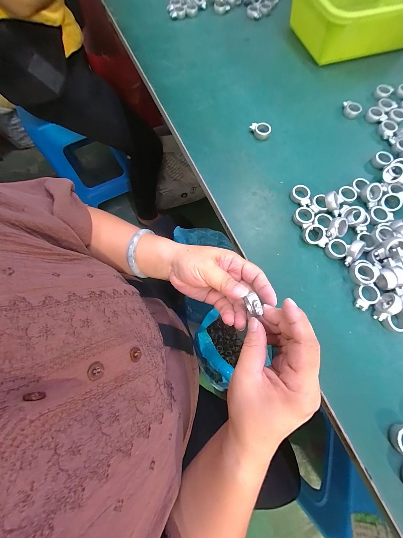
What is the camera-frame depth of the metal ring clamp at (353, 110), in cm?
34.4
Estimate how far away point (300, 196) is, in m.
0.282
